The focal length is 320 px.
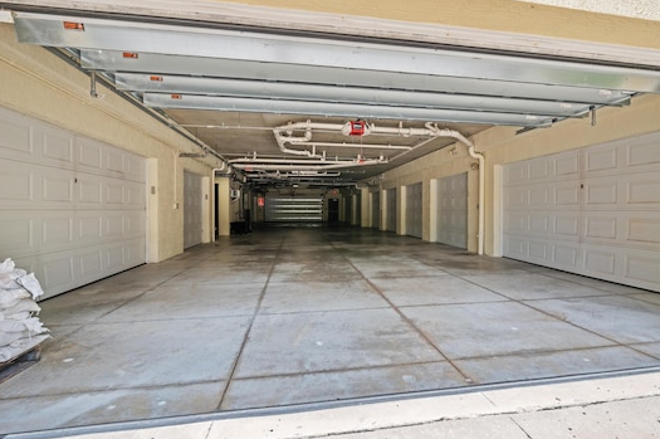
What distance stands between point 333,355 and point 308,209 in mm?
19061

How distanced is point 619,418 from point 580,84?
2604mm

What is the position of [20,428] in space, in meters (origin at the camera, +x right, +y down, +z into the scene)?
(-1.45, 0.98, 1.64)

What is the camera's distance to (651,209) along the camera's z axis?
3.68m

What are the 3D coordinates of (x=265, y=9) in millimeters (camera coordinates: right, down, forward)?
(-286, -955, 1424)

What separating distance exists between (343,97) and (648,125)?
3770 millimetres

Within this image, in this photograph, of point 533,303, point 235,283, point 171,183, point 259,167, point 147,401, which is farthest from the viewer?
point 259,167

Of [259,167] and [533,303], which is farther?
[259,167]

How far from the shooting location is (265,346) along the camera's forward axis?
8.16 feet

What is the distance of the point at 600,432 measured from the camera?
1.42 metres

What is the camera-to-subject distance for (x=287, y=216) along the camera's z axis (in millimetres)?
21264

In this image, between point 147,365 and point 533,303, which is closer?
point 147,365

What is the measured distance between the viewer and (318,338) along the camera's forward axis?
2.61 m

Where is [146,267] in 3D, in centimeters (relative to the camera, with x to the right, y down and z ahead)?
(-317, 81, 580)

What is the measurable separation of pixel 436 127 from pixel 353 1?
5257 mm

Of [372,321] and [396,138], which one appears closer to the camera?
[372,321]

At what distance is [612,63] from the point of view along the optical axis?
5.75 ft

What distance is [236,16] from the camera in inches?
57.6

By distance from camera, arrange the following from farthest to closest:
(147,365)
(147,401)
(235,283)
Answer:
(235,283) > (147,365) > (147,401)

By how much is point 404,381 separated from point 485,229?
5767 millimetres

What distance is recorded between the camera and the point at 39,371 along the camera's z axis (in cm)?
220

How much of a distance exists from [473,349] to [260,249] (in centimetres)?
666

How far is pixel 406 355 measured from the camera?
226 cm
